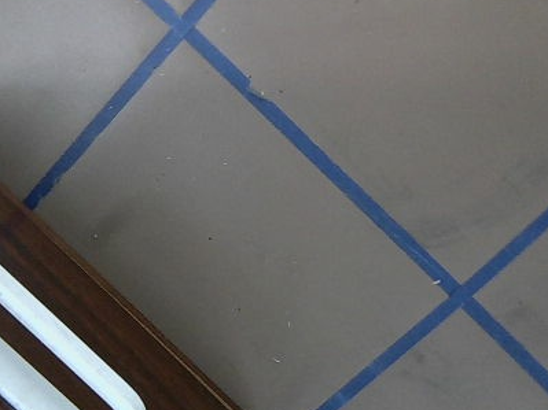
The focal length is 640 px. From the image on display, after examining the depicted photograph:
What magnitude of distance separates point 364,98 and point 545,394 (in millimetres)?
222

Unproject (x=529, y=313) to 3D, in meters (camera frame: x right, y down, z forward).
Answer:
(0.159, 0.068, 0.413)

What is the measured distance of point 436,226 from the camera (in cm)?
40.8

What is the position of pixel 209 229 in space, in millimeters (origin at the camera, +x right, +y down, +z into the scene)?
(-42, 16, 415)

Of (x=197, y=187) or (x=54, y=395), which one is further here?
(x=197, y=187)

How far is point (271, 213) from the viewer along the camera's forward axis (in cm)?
41.2

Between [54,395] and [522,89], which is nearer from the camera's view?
[54,395]

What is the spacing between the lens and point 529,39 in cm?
39.0

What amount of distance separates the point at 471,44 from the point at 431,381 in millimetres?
212

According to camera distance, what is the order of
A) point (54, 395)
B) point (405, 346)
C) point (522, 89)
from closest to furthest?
point (54, 395) < point (522, 89) < point (405, 346)

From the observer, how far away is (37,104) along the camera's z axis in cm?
40.9

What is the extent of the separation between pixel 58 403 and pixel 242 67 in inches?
8.97

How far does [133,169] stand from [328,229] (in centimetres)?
13.2

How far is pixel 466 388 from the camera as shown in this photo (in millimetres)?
422

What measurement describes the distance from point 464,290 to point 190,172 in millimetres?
189

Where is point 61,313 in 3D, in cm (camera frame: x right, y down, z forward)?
(-11.9, 6.0, 34.4)

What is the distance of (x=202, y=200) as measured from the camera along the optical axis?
1.355ft

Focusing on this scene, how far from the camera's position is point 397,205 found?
40.7cm

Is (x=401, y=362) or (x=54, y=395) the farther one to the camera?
(x=401, y=362)

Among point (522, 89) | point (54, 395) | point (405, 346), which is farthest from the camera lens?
point (405, 346)

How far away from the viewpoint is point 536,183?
40.2 centimetres

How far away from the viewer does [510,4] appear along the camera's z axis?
38.8cm

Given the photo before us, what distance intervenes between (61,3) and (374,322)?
0.938 feet
